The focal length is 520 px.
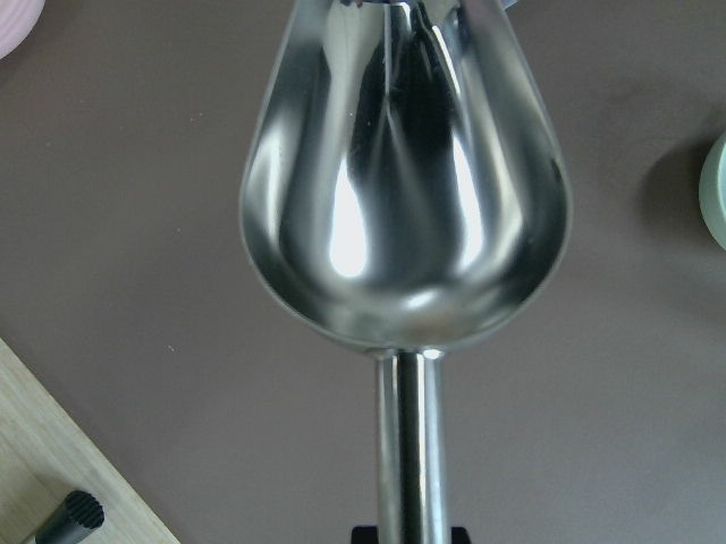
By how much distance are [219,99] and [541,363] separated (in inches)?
12.97

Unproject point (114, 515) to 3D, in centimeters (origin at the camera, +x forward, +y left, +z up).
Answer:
(38.3, 18.4, -18.0)

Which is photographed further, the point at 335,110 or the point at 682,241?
the point at 682,241

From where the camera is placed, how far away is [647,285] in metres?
0.413

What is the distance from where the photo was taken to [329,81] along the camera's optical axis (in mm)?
136

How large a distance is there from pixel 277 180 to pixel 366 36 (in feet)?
0.142

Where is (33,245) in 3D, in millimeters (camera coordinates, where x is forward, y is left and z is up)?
(412, 260, 20)

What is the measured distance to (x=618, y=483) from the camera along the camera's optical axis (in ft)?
1.319

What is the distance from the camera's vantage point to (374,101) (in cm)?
13.4

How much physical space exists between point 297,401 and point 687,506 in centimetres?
31.1

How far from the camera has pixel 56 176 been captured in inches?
16.35

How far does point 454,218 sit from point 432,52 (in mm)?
42

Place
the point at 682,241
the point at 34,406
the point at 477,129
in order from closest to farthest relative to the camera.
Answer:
the point at 477,129, the point at 34,406, the point at 682,241

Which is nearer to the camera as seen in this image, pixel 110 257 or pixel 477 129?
pixel 477 129

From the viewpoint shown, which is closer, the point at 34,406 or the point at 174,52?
the point at 34,406

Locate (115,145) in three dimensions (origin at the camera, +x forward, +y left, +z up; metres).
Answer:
(0.417, 0.198, 0.099)

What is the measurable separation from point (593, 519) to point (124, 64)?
51.4 centimetres

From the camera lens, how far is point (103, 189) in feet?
1.361

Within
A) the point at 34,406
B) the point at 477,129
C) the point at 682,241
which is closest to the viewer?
the point at 477,129

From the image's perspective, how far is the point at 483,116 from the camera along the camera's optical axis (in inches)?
5.35

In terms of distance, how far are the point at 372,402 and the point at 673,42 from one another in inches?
14.96

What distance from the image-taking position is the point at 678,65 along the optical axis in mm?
425

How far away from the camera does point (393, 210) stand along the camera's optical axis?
0.131m
